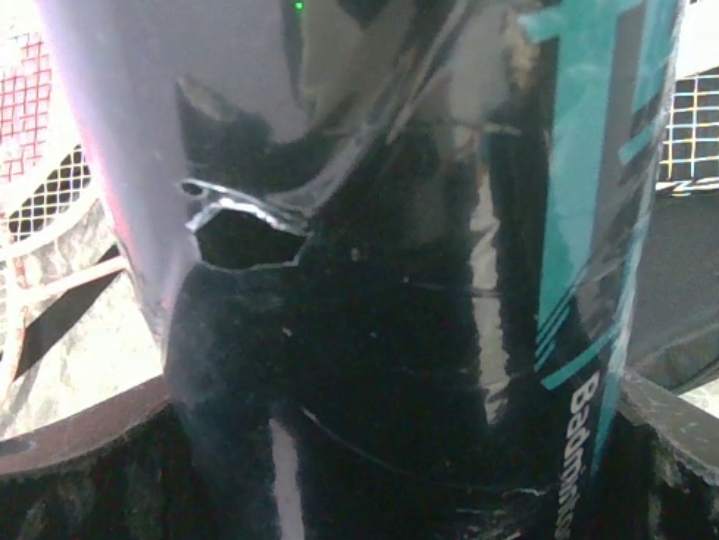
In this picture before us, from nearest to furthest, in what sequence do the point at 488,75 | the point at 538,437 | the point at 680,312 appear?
the point at 488,75, the point at 538,437, the point at 680,312

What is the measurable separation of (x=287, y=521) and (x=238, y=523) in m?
0.011

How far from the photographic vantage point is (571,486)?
0.274 feet

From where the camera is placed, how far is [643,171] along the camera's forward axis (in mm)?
66

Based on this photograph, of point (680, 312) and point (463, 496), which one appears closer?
point (463, 496)

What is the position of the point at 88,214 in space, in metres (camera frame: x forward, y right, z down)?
(0.429, -0.170, -0.036)

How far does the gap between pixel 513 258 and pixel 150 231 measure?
0.037 meters

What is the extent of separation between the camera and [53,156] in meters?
0.417

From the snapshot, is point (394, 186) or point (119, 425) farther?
point (119, 425)

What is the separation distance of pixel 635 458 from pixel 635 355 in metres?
0.183

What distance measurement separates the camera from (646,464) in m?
0.077

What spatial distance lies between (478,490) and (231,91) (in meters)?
0.053

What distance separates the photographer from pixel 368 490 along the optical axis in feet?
0.246

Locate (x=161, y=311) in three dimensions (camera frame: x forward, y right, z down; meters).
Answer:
(0.075, -0.022, 0.005)

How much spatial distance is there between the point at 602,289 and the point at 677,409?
1.32 inches

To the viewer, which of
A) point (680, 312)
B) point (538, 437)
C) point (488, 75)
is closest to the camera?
point (488, 75)

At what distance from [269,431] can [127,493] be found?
19 millimetres

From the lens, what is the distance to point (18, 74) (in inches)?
16.89

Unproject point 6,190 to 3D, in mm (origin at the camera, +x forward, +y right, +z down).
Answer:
(426, -218, -50)

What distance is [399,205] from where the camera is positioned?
0.190ft

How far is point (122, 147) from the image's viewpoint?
64 mm

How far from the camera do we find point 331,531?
0.080 meters
